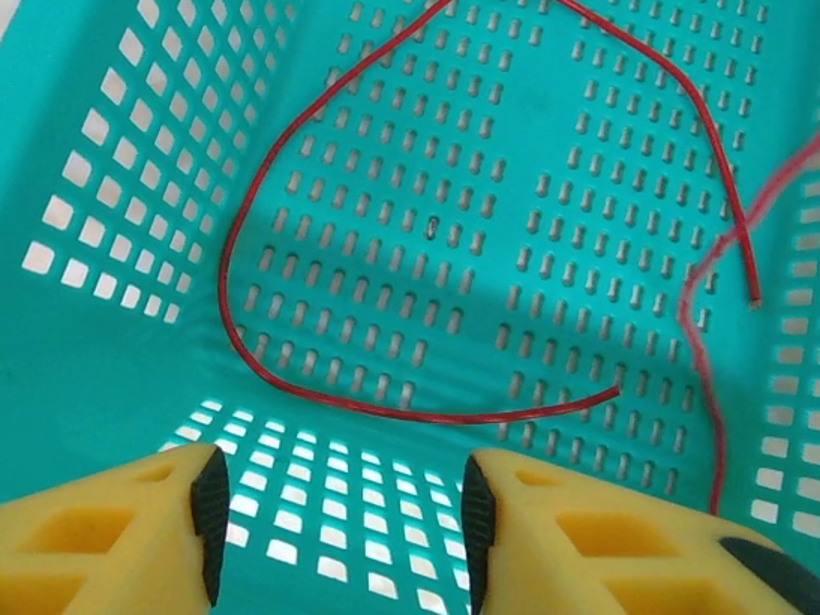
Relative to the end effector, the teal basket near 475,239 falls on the right.
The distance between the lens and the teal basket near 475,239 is 22 centimeters.
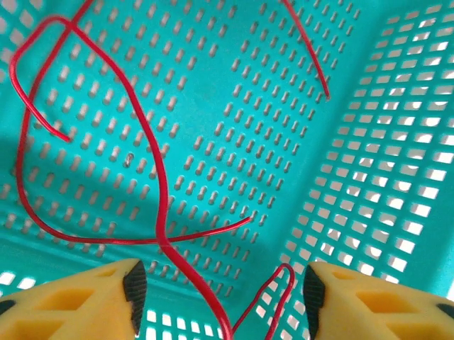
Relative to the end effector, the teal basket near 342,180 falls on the right.
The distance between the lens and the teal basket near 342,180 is 19 centimeters.
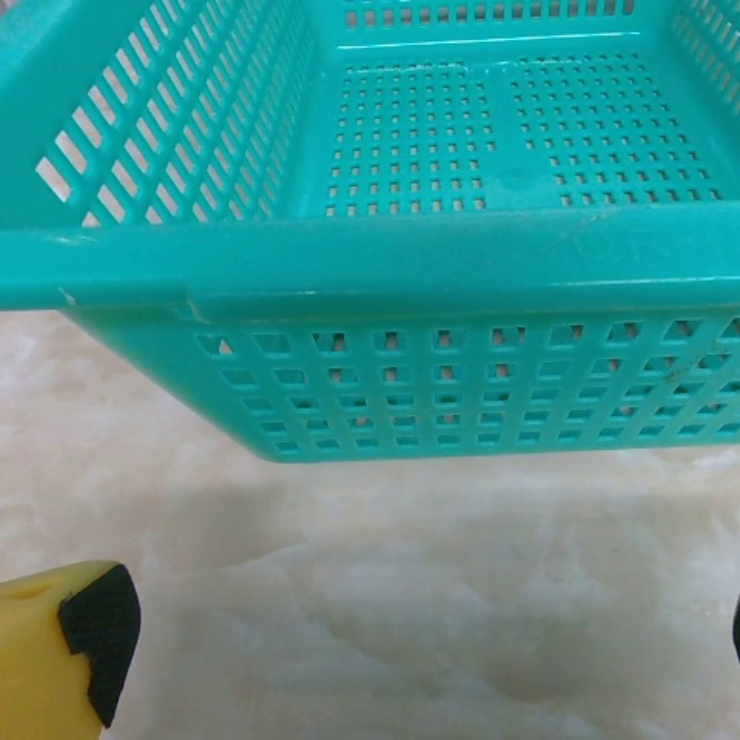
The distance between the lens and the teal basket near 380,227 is 8 centimeters.
